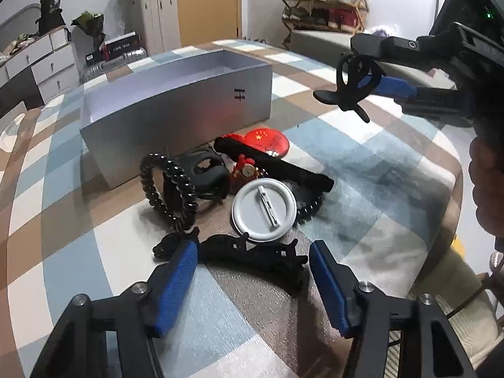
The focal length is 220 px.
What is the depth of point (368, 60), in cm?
10.4
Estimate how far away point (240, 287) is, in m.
0.117
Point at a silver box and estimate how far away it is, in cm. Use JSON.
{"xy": [173, 107], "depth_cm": 15.7}
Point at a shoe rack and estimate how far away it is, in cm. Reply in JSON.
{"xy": [305, 24], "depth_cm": 127.1}
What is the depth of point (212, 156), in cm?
14.6
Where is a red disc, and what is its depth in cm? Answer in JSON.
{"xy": [270, 141], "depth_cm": 19.7}
